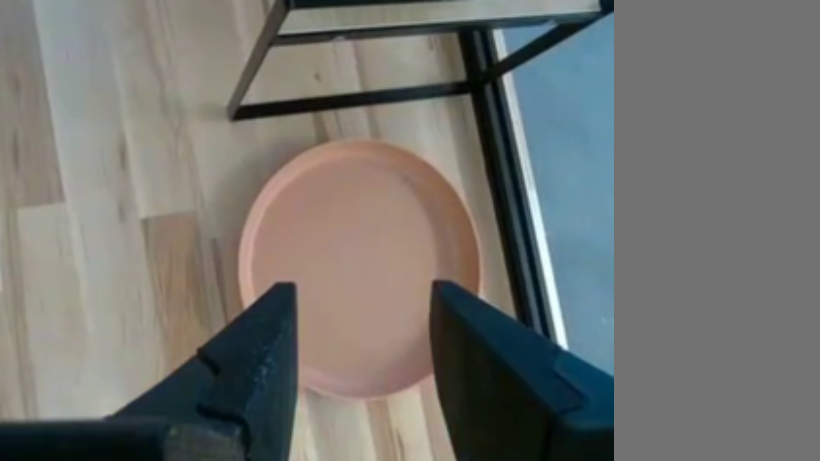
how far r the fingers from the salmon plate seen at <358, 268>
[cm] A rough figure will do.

~31 centimetres

